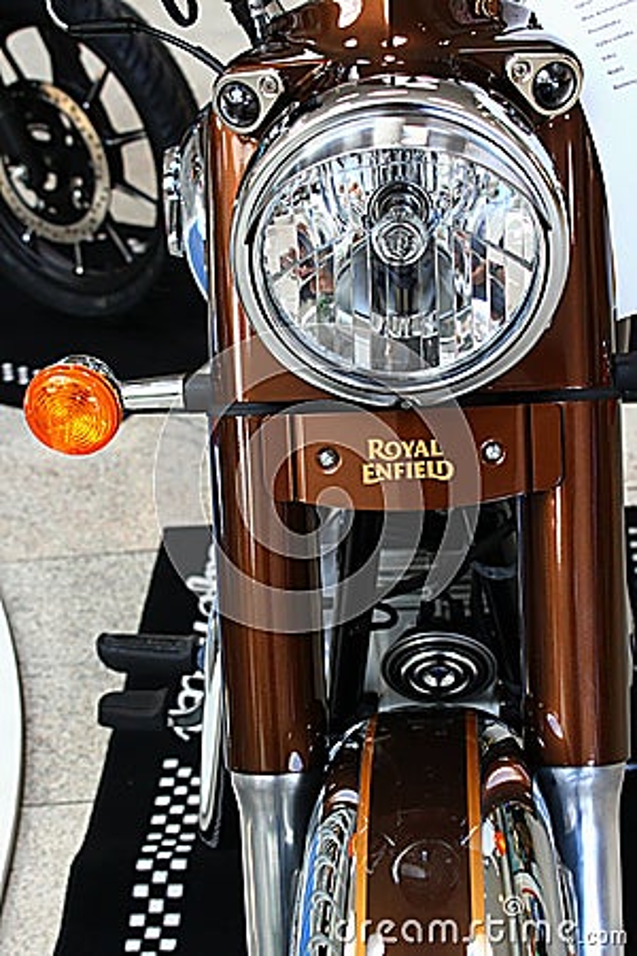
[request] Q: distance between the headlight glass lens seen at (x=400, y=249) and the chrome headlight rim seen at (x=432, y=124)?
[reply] 0.09m
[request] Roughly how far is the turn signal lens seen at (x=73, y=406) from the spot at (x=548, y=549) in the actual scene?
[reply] 0.32m
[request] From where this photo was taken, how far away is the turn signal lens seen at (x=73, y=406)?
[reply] 1.63m
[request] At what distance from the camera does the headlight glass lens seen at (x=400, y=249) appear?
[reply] 1.56m
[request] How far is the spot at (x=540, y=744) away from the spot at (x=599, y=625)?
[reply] 0.09m
